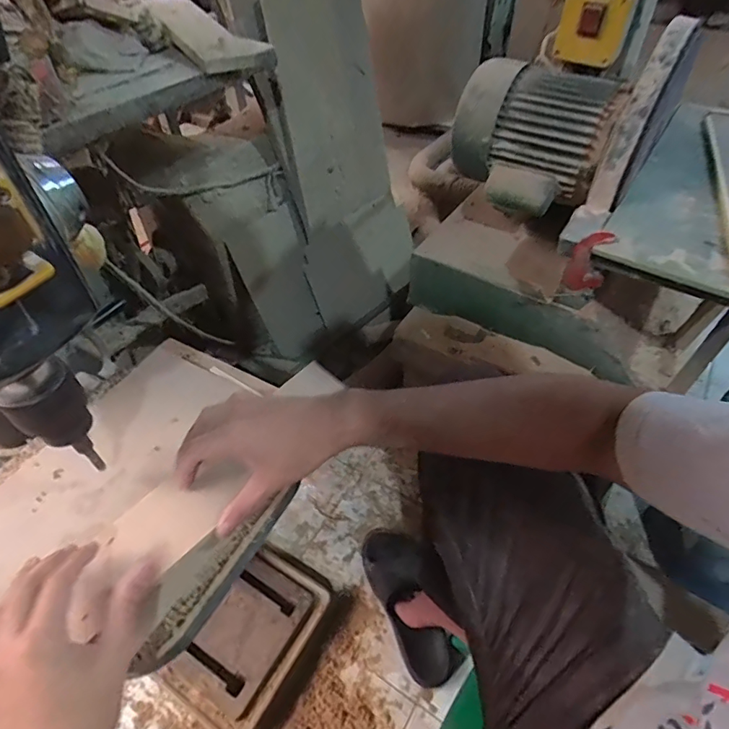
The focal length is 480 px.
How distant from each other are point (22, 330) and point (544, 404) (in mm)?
348

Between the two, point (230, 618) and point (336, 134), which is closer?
point (230, 618)

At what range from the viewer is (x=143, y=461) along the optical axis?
46.1 centimetres

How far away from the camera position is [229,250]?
41.87 inches

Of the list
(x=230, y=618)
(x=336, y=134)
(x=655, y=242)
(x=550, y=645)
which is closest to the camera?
(x=550, y=645)

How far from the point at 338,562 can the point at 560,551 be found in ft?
1.894

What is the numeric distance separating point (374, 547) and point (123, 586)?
2.068ft

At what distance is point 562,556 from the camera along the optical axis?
43.8 centimetres

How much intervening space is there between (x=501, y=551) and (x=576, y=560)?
0.213ft

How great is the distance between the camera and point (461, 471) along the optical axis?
456 mm

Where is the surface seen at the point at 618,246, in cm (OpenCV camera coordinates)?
(28.8, -13.4, 54.8)

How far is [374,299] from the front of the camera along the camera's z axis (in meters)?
1.268

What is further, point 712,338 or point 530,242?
point 530,242

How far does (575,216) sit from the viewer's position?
2.021 ft

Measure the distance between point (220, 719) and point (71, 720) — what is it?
0.569 m

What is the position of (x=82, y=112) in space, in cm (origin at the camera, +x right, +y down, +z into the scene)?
(-37.4, -33.5, 64.2)

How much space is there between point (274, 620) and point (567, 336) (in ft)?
2.189

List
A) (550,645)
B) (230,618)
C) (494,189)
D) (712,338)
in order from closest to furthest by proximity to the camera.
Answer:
(550,645)
(712,338)
(494,189)
(230,618)

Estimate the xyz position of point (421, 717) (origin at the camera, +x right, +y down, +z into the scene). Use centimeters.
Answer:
(9.0, 55.8, 76.5)

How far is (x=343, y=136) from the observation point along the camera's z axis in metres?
1.133

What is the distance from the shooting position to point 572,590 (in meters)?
0.431

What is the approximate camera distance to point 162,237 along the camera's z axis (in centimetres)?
110.5

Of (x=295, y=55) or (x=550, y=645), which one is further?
(x=295, y=55)
